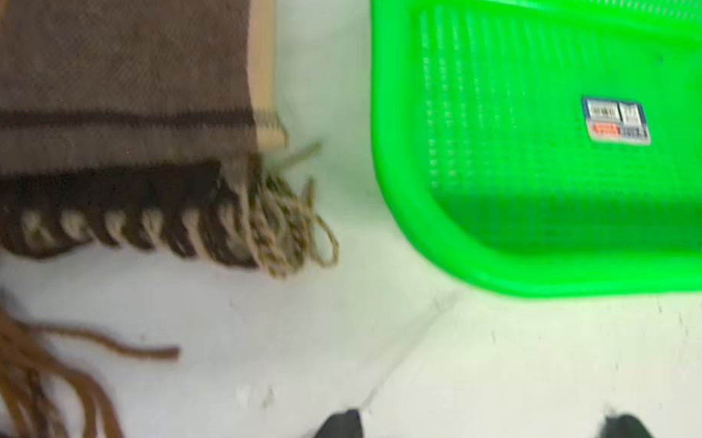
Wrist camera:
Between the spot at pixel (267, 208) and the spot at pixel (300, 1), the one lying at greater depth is the spot at pixel (300, 1).
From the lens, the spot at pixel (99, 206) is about twenty-six centimetres away.
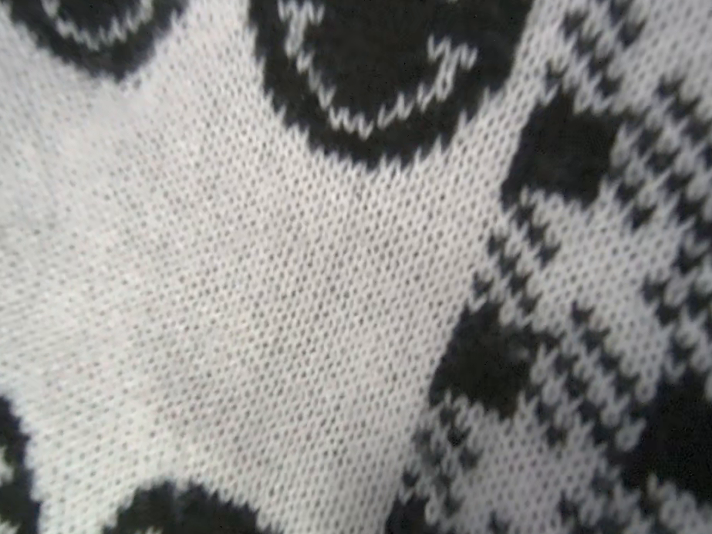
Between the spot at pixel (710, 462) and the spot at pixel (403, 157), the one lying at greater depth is the spot at pixel (403, 157).
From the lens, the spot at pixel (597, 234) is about eleven centimetres away.
